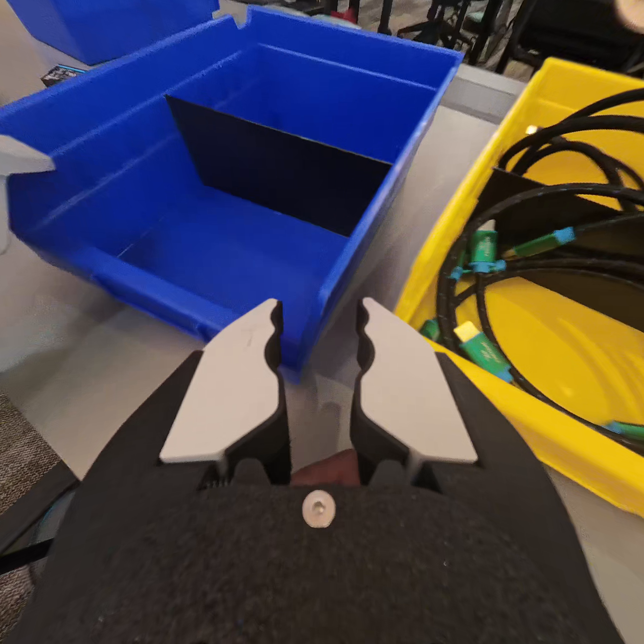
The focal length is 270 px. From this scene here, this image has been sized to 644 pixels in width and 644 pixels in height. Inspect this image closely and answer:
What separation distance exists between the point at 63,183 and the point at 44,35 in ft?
1.818

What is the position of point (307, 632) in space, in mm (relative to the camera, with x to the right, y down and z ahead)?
(-2, 42, 37)

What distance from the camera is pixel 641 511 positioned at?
129 mm

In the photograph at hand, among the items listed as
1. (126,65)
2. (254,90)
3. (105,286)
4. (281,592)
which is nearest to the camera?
(281,592)

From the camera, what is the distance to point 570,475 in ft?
0.464

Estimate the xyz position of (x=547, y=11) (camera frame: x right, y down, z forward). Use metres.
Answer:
(0.933, -1.282, 1.115)

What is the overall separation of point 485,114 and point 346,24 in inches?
14.76

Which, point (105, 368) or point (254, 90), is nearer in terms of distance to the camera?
point (105, 368)

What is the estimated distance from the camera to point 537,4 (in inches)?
43.93

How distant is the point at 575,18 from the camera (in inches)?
42.79

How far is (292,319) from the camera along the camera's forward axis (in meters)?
0.206

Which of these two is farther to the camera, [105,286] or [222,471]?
[105,286]

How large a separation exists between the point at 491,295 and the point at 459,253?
2.87 inches

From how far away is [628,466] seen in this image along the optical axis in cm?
12.0

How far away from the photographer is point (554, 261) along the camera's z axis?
201 millimetres

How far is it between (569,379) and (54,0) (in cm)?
75.2

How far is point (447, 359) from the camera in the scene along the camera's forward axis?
90 millimetres

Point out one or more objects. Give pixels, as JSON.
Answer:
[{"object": "cables", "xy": [513, 272]}]
